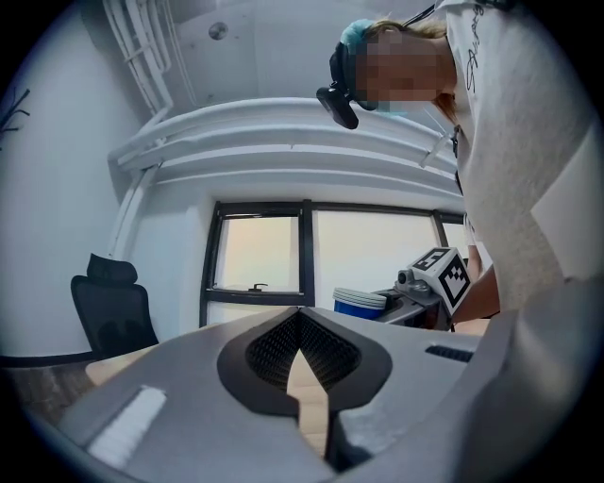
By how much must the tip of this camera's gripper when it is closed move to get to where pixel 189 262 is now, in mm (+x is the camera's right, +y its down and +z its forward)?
(-853, 171, 809)

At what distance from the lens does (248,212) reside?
4.429 feet

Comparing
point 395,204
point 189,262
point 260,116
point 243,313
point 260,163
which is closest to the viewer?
point 260,116

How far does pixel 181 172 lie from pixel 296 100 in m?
1.293

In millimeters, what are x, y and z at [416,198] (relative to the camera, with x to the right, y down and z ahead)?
(1242, -372, 1268)

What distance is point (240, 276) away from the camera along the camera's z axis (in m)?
1.183

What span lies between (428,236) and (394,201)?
2.186 ft

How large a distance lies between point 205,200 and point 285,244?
2.759ft

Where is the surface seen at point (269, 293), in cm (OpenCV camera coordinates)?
(-25.5, 49.8, 110.8)

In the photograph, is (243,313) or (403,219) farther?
(403,219)

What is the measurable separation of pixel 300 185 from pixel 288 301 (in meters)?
0.956

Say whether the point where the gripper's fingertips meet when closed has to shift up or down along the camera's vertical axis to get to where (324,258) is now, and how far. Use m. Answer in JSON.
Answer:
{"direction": "down", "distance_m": 0.171}

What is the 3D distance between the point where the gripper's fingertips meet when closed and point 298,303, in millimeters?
1084

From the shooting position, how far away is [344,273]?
4.036 ft

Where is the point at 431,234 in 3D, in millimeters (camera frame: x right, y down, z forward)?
(1606, 15, 1397)

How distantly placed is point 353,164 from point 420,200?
2.889ft

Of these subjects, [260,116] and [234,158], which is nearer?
[260,116]

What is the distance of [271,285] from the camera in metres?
1.168

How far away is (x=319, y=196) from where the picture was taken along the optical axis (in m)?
1.329

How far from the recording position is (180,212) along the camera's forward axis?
1.027m

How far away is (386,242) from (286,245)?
1.010 meters

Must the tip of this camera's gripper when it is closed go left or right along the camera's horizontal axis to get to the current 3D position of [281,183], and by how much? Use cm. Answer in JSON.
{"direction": "left", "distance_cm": 16.4}

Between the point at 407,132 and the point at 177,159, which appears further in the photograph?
the point at 177,159

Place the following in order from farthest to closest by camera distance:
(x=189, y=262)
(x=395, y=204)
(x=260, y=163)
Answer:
(x=395, y=204), (x=260, y=163), (x=189, y=262)

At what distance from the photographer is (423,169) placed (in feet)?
3.788

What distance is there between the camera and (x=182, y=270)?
33.69 inches

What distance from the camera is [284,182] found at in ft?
3.750
